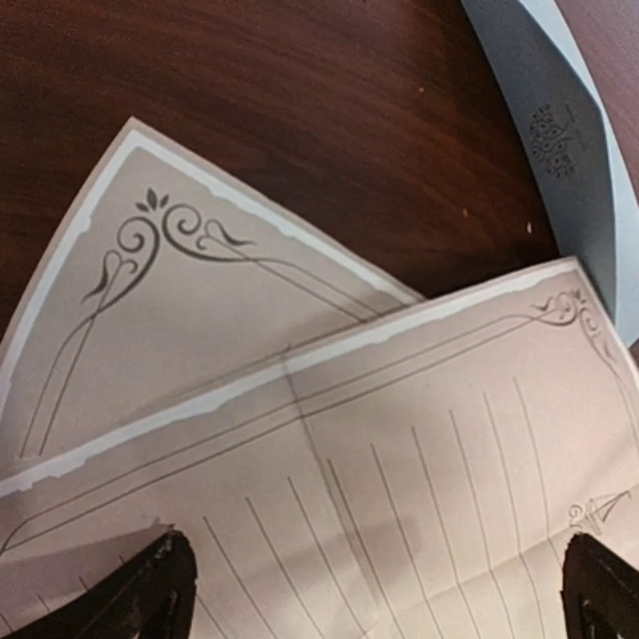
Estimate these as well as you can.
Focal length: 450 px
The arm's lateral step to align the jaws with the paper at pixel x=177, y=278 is 2 in to the left.
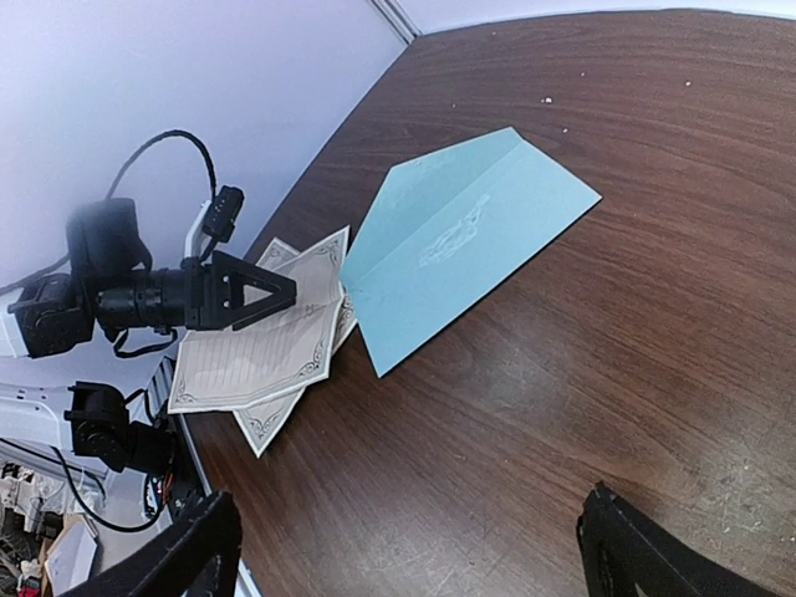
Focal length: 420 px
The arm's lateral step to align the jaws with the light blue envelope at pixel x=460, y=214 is 2 in to the right.
